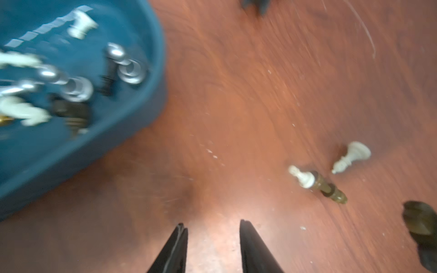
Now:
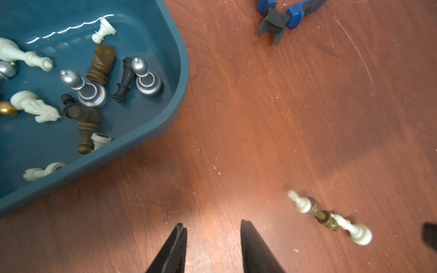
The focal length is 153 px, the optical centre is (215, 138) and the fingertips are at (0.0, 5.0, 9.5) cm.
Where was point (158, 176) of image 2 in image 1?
[153, 165]
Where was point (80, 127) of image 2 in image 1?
[67, 123]
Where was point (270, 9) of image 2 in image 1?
out of view
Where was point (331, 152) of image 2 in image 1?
[333, 122]
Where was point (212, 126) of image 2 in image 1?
[203, 109]
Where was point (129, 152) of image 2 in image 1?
[120, 145]
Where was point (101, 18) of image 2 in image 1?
[74, 10]
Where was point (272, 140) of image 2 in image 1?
[267, 117]
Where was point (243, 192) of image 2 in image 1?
[242, 173]
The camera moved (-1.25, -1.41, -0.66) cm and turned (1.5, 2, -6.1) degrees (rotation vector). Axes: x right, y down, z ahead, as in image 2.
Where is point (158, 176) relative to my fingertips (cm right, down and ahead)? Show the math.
In image 1: (153, 165)
Lens distortion: small
With the camera's turn undone = (153, 165) rotated by (-1.5, -2, 6.1) degrees = (144, 162)
Disparity in x = 144 − 158 = -14 px
Pixels from centre = 144 − 215 = -71 px
Depth = (focal length × move right − pixels from centre × move ahead) ÷ disparity = (153 × (-1.25) − (-71) × (-0.66)) ÷ (-14) = (-191.25 − 46.86) ÷ (-14) = -238.11 ÷ (-14) = 17.0 cm
Right of the camera ≈ -6.3 cm
Down from the camera ≈ 4.0 cm
From the fingertips = (right, down, depth) − fingertips = (-6.3, 4.0, 17.0) − (0.0, 5.0, 9.5) = (-6.3, -1.0, 7.5) cm
Would closing now pinch that exact spot? no
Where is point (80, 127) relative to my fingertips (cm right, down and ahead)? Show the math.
In image 1: (67, 123)
Lens distortion: small
With the camera's turn undone = (67, 123) rotated by (-1.5, -2, 6.1) degrees = (59, 110)
Disparity in x = 59 − 80 = -21 px
Pixels from centre = 59 − 215 = -156 px
Depth = (focal length × move right − pixels from centre × move ahead) ÷ disparity = (153 × (-1.25) − (-156) × (-0.66)) ÷ (-21) = (-191.25 − 102.96) ÷ (-21) = -294.21 ÷ (-21) = 14.0 cm
Right of the camera = (x − centre x) × depth ÷ focal length = (80 − 215) × 14.0 ÷ 153 = -12.4 cm
Down from the camera = (y − centre y) × depth ÷ focal length = (127 − 138) × 14.0 ÷ 153 = -1.0 cm
From the fingertips = (right, down, depth) − fingertips = (-12.4, -1.0, 14.0) − (0.0, 5.0, 9.5) = (-12.4, -6.0, 4.5) cm
Would closing now pinch that exact spot? no
